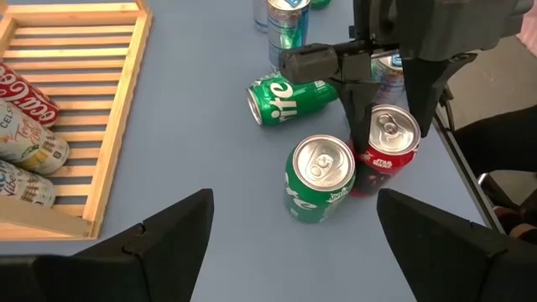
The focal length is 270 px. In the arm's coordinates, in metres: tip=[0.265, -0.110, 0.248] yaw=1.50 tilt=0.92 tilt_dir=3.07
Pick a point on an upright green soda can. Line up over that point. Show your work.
Upright green soda can: pixel (319, 181)
Spot straight below the gripper: (279, 283)
Offset right in the picture ≈ 0.032 m
Offset up in the picture ≈ 0.066 m
Picture right, in the arm's axes = (cos(yaw), sin(yaw)) = (cos(1.50), sin(1.50)) = (0.071, 0.997)
Picture up, in the arm's axes = (-sin(yaw), cos(yaw)) = (-0.997, 0.071)
Move = offset right * picture right + offset up * picture up = 0.032 * (0.071, 0.997) + 0.066 * (-0.997, 0.071) = (-0.064, 0.037) m
Goal = tip + move = (0.265, -0.110) + (-0.064, 0.037) = (0.201, -0.073) m
Length of the move = sqrt((-0.064)^2 + 0.037^2) = 0.074 m
Lined up before the move (within 0.02 m)? 0.074 >= 0.02, so no
